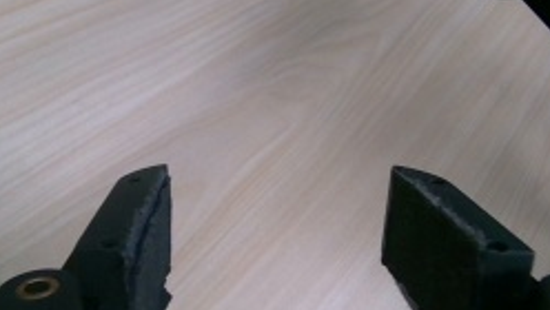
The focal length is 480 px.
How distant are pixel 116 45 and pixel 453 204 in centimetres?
22.6

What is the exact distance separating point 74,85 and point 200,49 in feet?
0.263

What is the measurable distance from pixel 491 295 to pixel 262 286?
7.16 inches

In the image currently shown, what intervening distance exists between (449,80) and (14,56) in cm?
31.0

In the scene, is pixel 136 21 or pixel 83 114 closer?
pixel 83 114

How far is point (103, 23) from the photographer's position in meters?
0.266

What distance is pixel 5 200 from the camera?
0.669ft

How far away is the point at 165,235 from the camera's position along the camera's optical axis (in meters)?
0.094

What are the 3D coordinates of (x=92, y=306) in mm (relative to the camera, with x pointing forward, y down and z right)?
(69, 23, -27)

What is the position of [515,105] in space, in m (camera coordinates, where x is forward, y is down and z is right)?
(0.419, -0.041, 0.200)

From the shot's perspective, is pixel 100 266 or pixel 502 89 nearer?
pixel 100 266

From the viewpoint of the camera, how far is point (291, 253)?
0.260 metres

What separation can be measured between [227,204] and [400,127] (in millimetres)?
150

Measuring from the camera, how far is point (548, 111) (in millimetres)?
438

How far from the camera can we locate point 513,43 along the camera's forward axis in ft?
1.507

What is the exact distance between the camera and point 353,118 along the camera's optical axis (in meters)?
0.325

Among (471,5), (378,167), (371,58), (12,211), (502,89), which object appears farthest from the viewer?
(471,5)

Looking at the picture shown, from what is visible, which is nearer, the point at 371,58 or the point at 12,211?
the point at 12,211

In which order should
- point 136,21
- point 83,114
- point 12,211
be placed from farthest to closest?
point 136,21 > point 83,114 > point 12,211

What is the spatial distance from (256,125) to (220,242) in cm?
7.7

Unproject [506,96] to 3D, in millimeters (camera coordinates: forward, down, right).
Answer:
(419, -49, 192)

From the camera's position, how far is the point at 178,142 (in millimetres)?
256

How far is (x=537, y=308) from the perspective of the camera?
2.69 inches
